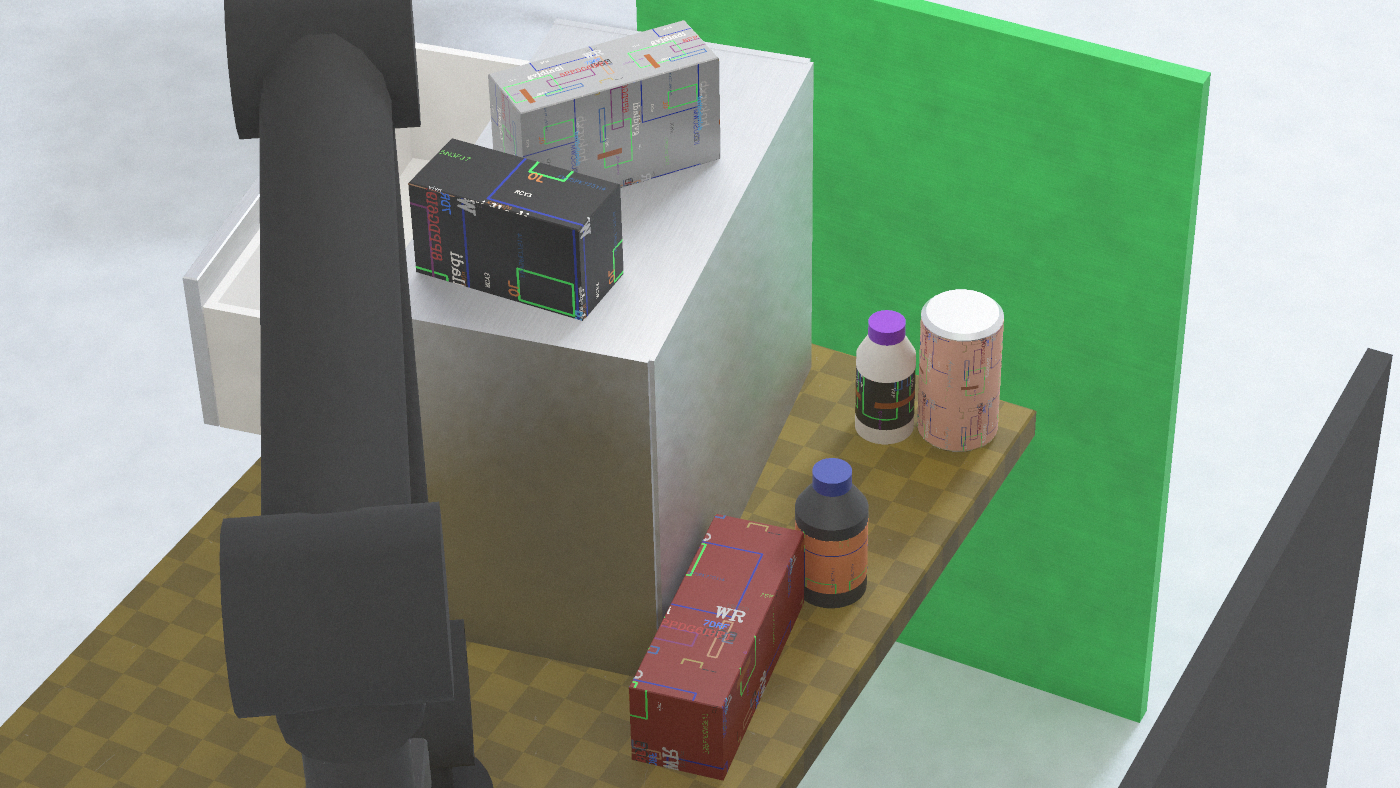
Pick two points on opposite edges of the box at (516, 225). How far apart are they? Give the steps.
Real size: about 9.8 cm
Endpoints: (497, 295), (534, 161)
Apparent size = sqrt((534 - 497)^2 + (295 - 161)^2) = 139 px
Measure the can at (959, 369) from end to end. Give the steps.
Real size: about 13.3 cm
Endpoints: (955, 451), (964, 290)
Apparent size = sqrt((964 - 955)^2 + (451 - 290)^2) = 161 px
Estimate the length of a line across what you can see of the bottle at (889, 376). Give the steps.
Real size: about 4.7 cm
Endpoints: (856, 376), (914, 377)
Apparent size = sqrt((914 - 856)^2 + (377 - 376)^2) = 58 px
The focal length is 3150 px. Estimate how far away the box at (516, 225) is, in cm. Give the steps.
Distance from the camera = focal length * real size / apparent size = 3150 * 9.8 / 139 = 222.1 cm
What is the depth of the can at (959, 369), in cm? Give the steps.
Distance from the camera = focal length * real size / apparent size = 3150 * 13.3 / 161 = 260.2 cm
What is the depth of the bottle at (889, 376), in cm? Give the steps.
Distance from the camera = focal length * real size / apparent size = 3150 * 4.7 / 58 = 255.3 cm
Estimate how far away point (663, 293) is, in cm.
223.4
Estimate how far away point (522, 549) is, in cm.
232.1
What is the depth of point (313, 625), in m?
1.541
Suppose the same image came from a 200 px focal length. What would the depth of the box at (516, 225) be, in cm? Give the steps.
Distance from the camera = focal length * real size / apparent size = 200 * 9.8 / 139 = 14.1 cm
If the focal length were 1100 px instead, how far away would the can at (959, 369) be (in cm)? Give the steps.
Distance from the camera = focal length * real size / apparent size = 1100 * 13.3 / 161 = 90.9 cm
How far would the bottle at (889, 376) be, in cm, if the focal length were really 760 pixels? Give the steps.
Distance from the camera = focal length * real size / apparent size = 760 * 4.7 / 58 = 61.6 cm
